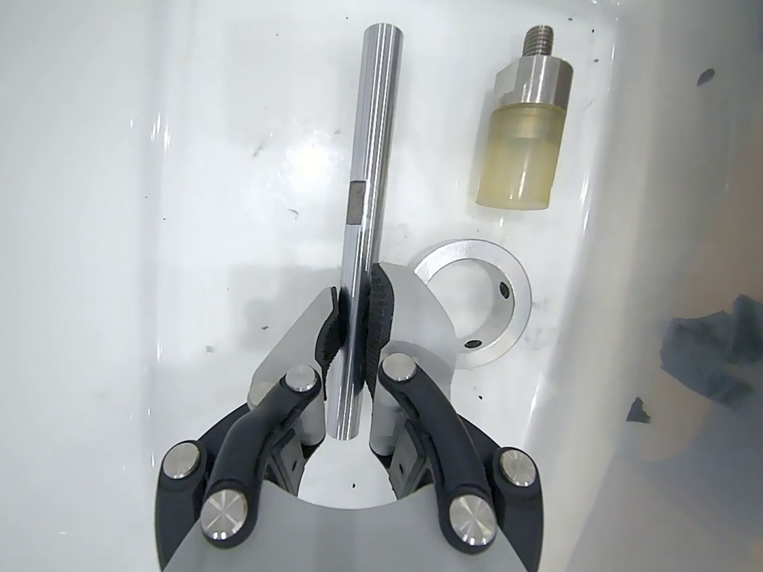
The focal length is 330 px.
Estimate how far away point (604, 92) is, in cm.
11.8
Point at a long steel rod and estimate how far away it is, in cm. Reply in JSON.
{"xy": [383, 40], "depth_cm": 9.8}
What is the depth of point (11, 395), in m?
0.132
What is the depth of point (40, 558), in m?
0.149
